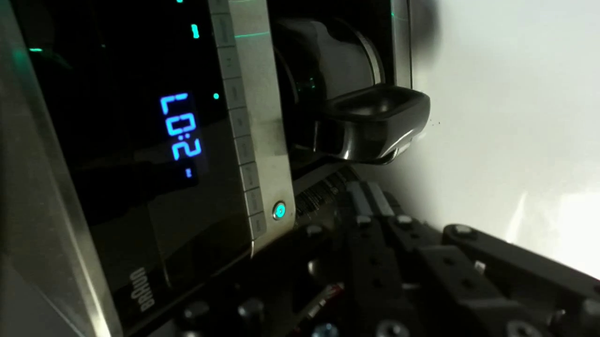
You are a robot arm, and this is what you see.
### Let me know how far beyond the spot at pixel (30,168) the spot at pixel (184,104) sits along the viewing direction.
by 1.2 inches

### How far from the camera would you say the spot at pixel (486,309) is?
Roughly 3.1 inches from the viewpoint.

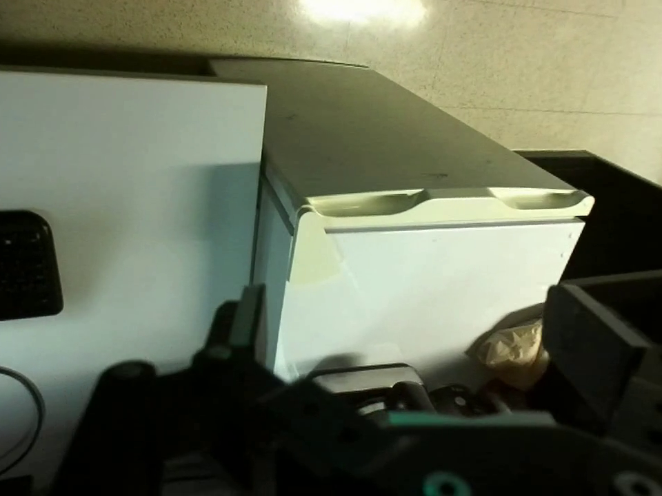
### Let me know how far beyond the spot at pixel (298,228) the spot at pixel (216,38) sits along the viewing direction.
by 25.7 inches

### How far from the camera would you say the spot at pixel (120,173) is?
Roughly 27.3 inches from the viewpoint.

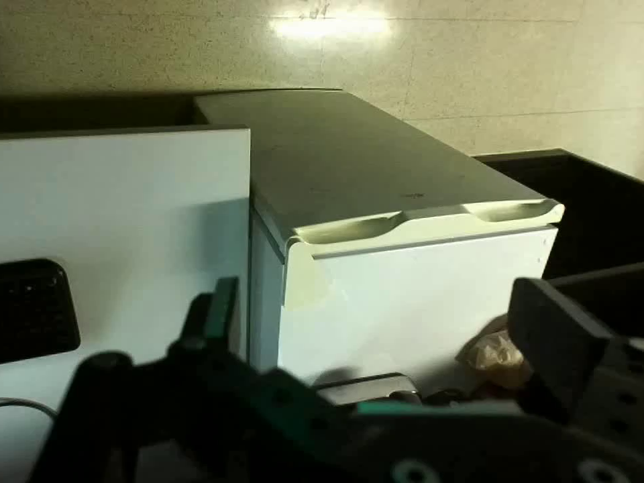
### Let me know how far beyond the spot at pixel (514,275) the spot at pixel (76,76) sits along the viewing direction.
by 14.1 inches

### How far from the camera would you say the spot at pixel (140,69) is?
Roughly 51.1 inches from the viewpoint.

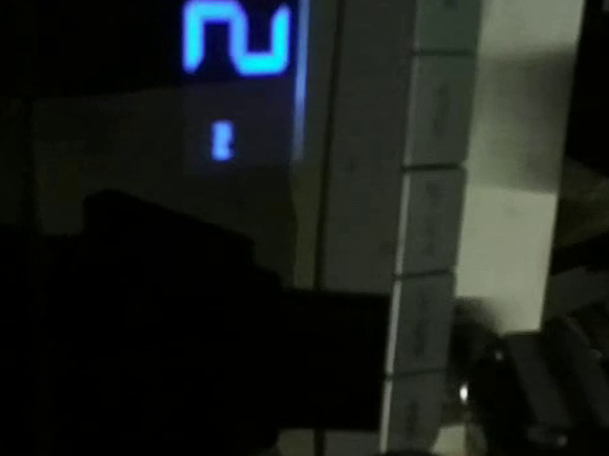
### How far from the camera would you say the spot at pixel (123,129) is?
Roughly 4.2 inches from the viewpoint.

